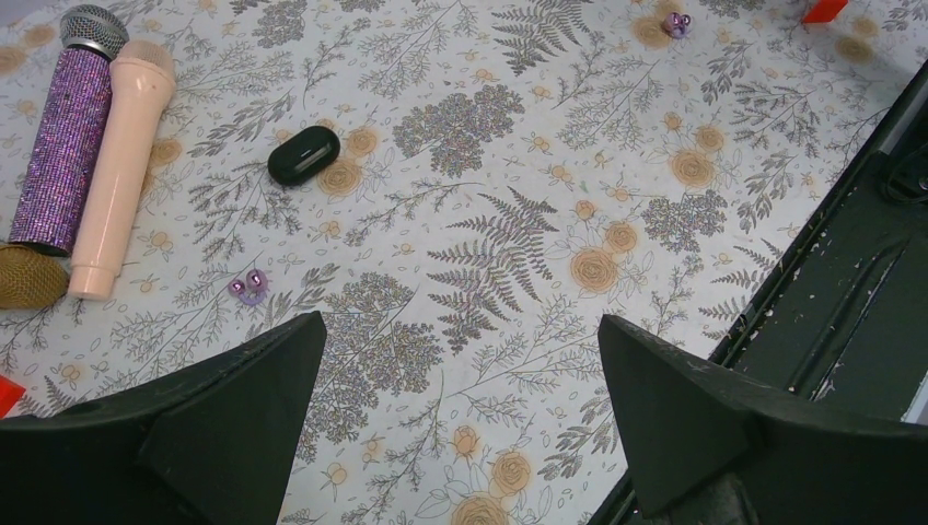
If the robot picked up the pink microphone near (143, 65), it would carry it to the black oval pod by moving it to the right in the frame.
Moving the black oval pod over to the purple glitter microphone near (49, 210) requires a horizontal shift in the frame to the left.
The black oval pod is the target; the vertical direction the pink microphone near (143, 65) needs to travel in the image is down.
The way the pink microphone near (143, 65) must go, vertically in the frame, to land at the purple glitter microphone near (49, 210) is down.
